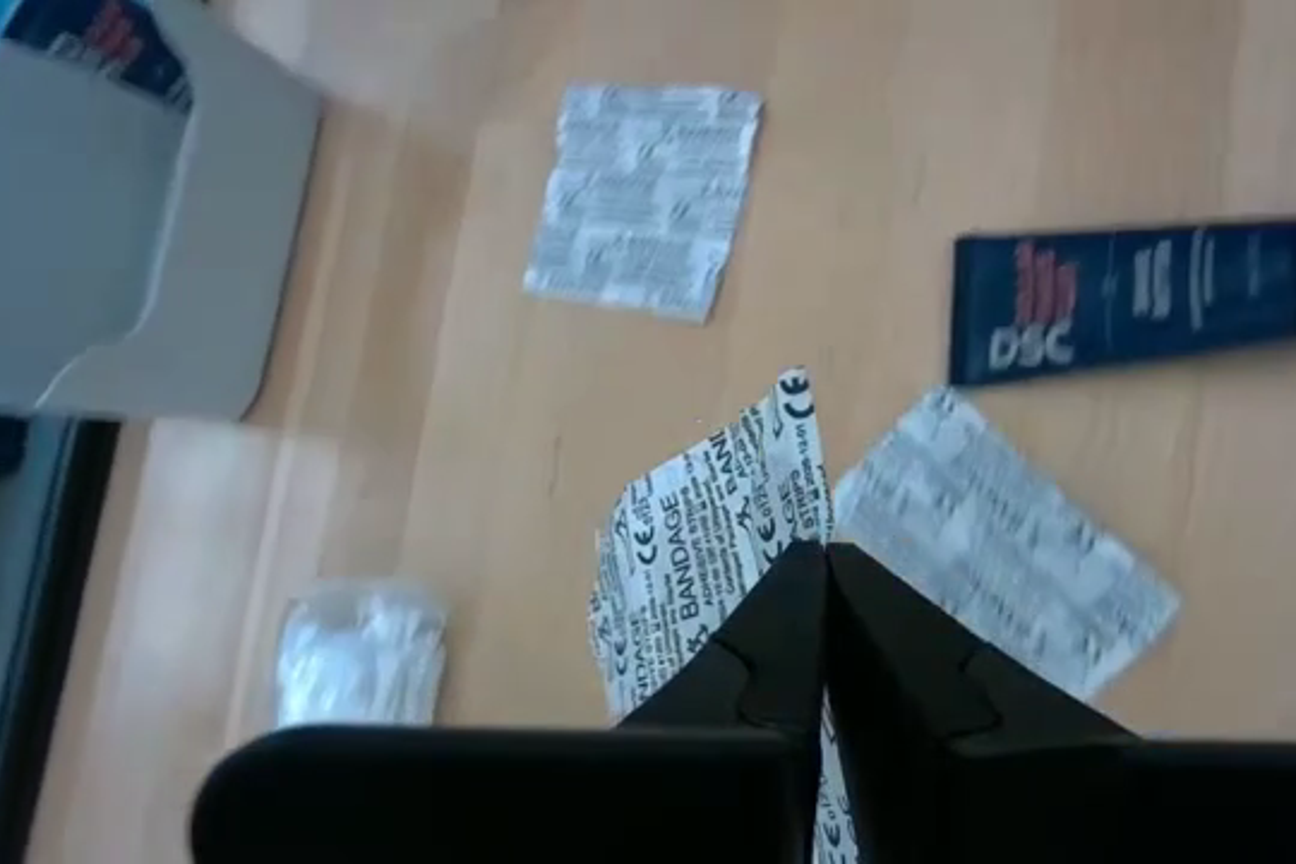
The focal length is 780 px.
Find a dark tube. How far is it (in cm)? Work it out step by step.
Position in the image: (1172, 286)
Endpoints: (1168, 228), (1177, 355)
Size in the image = √((1177 - 1168)² + (355 - 228)²) = 127 px
True size ≈ 3.2 cm
Distance = focal length · true size / size in the image = 780 · 3.2 / 127 = 19.7 cm
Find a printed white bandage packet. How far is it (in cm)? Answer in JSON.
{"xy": [694, 565], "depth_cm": 13.2}
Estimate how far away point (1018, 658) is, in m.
0.21
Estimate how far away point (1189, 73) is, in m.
0.21
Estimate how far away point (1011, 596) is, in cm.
21.4
